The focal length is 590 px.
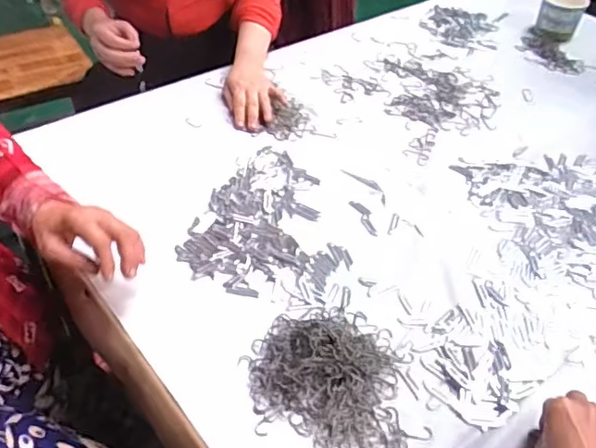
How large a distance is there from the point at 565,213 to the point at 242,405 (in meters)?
0.519

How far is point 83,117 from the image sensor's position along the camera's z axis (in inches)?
37.95

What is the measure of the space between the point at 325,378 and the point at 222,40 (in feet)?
2.580

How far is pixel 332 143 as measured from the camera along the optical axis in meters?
0.930

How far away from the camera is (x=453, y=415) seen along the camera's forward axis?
0.586 m

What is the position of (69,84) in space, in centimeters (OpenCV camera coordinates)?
(-52.2, -31.8, 135.5)

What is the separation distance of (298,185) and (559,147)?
434 millimetres

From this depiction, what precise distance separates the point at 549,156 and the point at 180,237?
58.2 centimetres

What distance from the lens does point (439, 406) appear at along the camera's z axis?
1.942ft

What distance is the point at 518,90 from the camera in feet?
3.537

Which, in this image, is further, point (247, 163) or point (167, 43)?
point (167, 43)

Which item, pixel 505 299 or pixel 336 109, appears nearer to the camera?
pixel 505 299

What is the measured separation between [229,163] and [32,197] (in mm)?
302

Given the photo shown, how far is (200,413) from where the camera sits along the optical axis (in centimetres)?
58.9

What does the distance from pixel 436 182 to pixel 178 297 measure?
41.3cm

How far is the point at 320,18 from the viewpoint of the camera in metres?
1.502

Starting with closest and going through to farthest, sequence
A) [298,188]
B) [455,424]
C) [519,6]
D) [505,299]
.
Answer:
[455,424] → [505,299] → [298,188] → [519,6]

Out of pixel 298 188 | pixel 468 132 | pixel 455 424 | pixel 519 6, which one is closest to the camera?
pixel 455 424

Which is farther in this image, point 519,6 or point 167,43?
point 519,6

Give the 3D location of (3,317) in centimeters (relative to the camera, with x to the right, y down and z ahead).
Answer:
(-35.7, 11.4, 71.3)

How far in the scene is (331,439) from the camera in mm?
561

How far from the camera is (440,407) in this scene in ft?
1.941

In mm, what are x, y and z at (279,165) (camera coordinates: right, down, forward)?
(-28, -86, 869)
